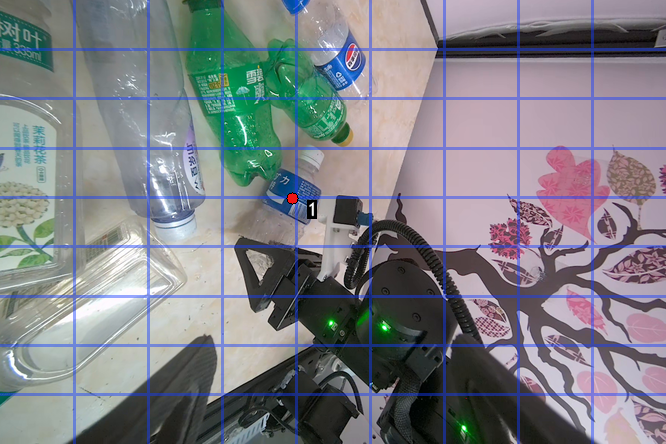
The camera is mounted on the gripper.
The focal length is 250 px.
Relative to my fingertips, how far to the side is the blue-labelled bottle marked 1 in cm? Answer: The left-right offset of the blue-labelled bottle marked 1 with respect to the end effector is 4.3 cm to the left.
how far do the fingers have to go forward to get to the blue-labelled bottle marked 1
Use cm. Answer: The blue-labelled bottle marked 1 lies ahead of the gripper tips, along the gripper axis, by 21.3 cm.
